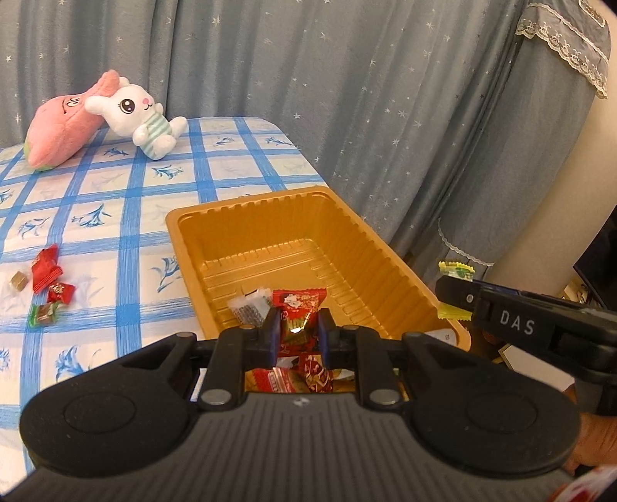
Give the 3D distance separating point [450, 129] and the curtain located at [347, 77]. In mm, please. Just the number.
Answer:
572
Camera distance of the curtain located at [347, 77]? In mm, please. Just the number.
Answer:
752
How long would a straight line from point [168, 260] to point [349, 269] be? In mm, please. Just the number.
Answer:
214
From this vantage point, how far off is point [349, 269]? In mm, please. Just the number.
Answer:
340
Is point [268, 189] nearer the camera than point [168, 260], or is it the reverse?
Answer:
point [168, 260]
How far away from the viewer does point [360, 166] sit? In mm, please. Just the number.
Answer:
1086
